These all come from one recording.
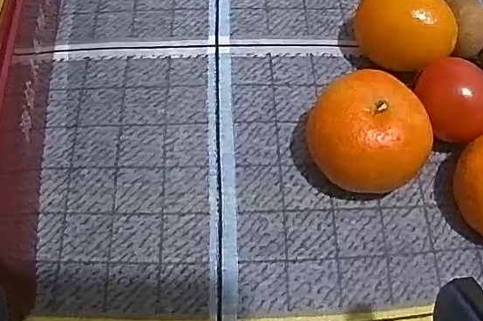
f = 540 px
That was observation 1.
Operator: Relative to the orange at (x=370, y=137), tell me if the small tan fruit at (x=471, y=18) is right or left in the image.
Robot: right
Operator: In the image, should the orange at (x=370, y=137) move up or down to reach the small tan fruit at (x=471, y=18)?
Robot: up
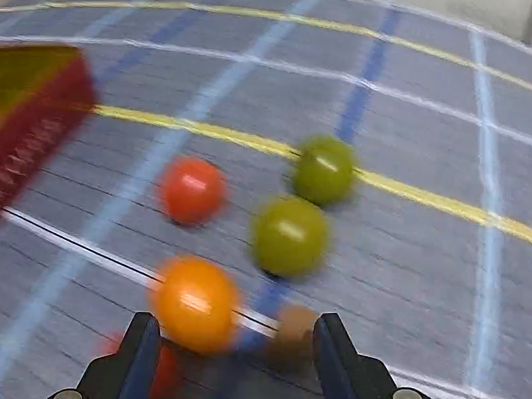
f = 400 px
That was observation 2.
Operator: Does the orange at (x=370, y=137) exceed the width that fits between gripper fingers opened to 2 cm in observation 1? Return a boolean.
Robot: true
